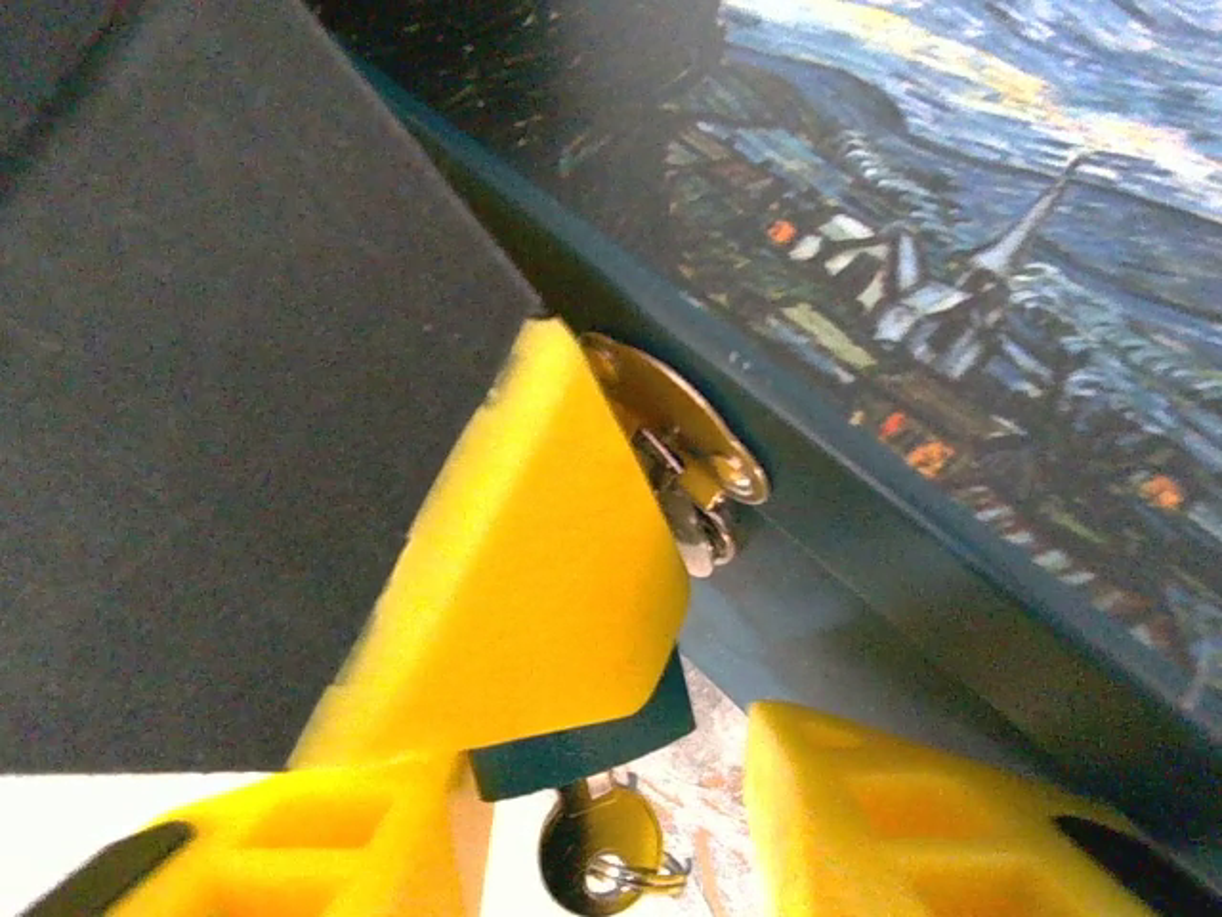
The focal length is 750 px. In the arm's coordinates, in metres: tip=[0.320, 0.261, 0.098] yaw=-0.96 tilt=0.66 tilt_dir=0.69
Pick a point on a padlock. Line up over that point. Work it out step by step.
Padlock: pixel (573, 742)
Going straight down, the gripper lands at: (621, 741)
Gap right in the picture ≈ -0.004 m
Gap up in the picture ≈ 0.003 m
Picture right, in the arm's axes = (cos(yaw), sin(yaw)) = (cos(-0.96), sin(-0.96)) = (0.574, -0.819)
Picture up, in the arm's axes = (-sin(yaw), cos(yaw)) = (0.819, 0.574)
Move = gap right × picture right + gap up × picture up = -0.004 × (0.574, -0.819) + 0.003 × (0.819, 0.574) = (0.000, 0.005) m
Goal = tip + move = (0.320, 0.261) + (0.000, 0.005) = (0.320, 0.266) m
Distance to move = √(0.000² + 0.005²) = 0.005 m
Lined up before moving (within 0.02 m)? 0.005 < 0.02, so yes
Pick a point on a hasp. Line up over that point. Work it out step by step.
Hasp: pixel (688, 430)
Going straight down, the gripper lands at: (621, 741)
Gap right in the picture ≈ 0.008 m
Gap up in the picture ≈ 0.032 m
Picture right, in the arm's axes = (cos(yaw), sin(yaw)) = (cos(-0.96), sin(-0.96)) = (0.574, -0.819)
Picture up, in the arm's axes = (-sin(yaw), cos(yaw)) = (0.819, 0.574)
Move = gap right × picture right + gap up × picture up = 0.008 × (0.574, -0.819) + 0.032 × (0.819, 0.574) = (0.031, 0.012) m
Goal = tip + move = (0.320, 0.261) + (0.031, 0.012) = (0.351, 0.273) m
Distance to move = √(0.031² + 0.012²) = 0.033 m
Lined up before moving (within 0.02 m)? 0.033 ≥ 0.02, so no
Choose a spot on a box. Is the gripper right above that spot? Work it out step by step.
Box: pixel (993, 287)
Going straight down, the gripper lands at: (621, 741)
Gap right in the picture ≈ 0.036 m
Gap up in the picture ≈ 0.043 m
Picture right, in the arm's axes = (cos(yaw), sin(yaw)) = (cos(-0.96), sin(-0.96)) = (0.574, -0.819)
Picture up, in the arm's axes = (-sin(yaw), cos(yaw)) = (0.819, 0.574)
Move = gap right × picture right + gap up × picture up = 0.036 × (0.574, -0.819) + 0.043 × (0.819, 0.574) = (0.056, -0.005) m
Goal = tip + move = (0.320, 0.261) + (0.056, -0.005) = (0.376, 0.256) m
Distance to move = √(0.056² + (-0.005)²) = 0.056 m
Lined up (within 0.02 m)? 0.056 ≥ 0.02, so no
